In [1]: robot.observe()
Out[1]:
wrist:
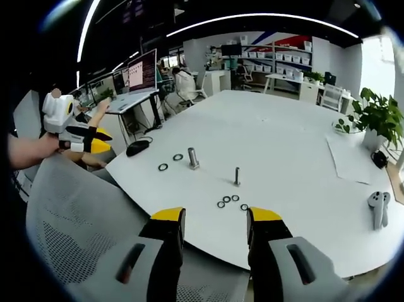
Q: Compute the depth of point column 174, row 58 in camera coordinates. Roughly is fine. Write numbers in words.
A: One hundred fifty-seven inches
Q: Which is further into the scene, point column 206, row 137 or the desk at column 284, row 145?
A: Point column 206, row 137
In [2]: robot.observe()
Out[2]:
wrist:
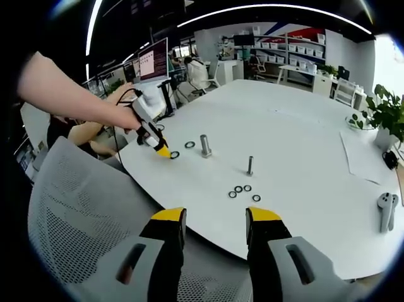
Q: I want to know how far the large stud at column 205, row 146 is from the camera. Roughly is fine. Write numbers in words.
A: Fourteen inches
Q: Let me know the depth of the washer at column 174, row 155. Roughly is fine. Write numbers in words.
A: Seventeen inches
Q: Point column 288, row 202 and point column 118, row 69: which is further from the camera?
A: Point column 118, row 69
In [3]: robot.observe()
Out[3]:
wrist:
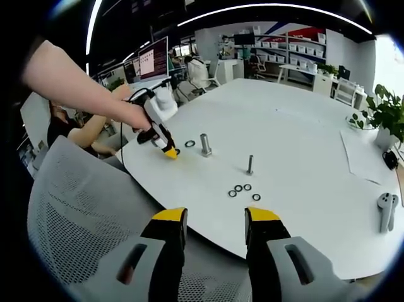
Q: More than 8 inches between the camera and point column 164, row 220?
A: No
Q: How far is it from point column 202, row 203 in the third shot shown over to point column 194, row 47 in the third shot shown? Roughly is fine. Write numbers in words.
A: Two hundred inches
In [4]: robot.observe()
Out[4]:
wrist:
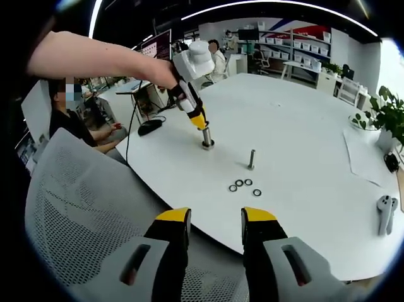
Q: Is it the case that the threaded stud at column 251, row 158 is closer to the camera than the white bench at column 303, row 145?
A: Yes
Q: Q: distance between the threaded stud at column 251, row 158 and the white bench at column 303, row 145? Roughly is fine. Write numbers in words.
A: Eight inches
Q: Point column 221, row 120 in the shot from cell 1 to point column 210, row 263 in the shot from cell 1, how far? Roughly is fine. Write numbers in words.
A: Twenty-three inches
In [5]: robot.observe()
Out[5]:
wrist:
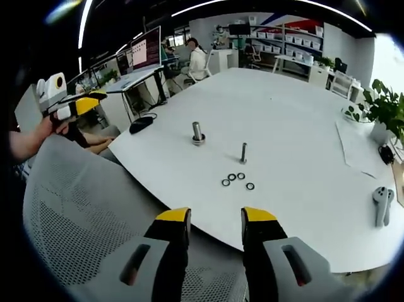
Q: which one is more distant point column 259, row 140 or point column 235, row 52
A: Point column 235, row 52
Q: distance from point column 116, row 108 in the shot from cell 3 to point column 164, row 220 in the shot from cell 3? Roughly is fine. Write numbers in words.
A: Eleven inches
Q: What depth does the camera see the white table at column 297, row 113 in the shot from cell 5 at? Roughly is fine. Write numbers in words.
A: Seventeen inches
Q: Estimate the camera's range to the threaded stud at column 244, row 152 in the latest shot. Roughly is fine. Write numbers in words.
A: Eleven inches
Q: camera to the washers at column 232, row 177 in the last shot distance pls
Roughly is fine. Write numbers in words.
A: Twelve inches
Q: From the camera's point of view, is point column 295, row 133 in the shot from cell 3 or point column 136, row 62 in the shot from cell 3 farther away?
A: Point column 136, row 62 in the shot from cell 3
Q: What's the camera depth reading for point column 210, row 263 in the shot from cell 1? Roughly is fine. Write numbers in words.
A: Seven inches
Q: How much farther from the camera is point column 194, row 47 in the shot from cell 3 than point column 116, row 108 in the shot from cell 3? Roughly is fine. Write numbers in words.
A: One hundred thirty-three inches
